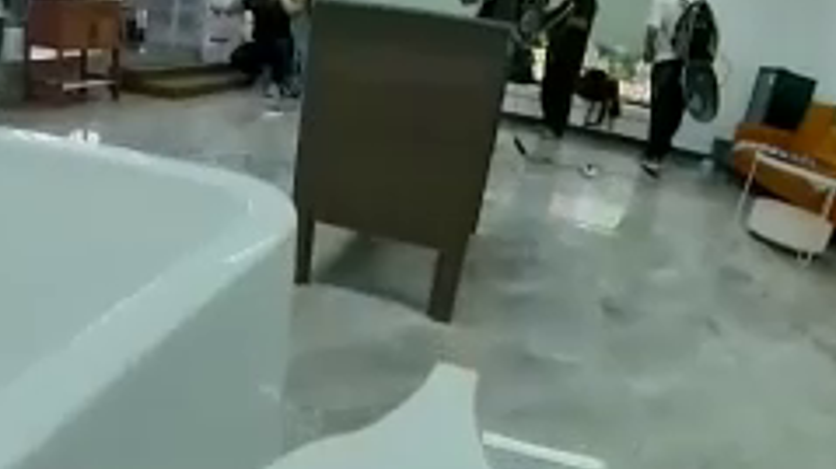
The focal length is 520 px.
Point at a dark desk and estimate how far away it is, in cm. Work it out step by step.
Location: (397, 148)
Opposite edges: (299, 148), (487, 172)
Size in pixels = sqrt((487 - 299)^2 + (172 - 148)^2) = 190 px
Actual size ≈ 46.2 cm
Depth = focal length * actual size / size in pixels = 520 * 46.2 / 190 = 126.4 cm
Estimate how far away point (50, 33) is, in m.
3.009
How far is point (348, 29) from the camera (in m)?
1.175
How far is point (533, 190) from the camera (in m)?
2.726
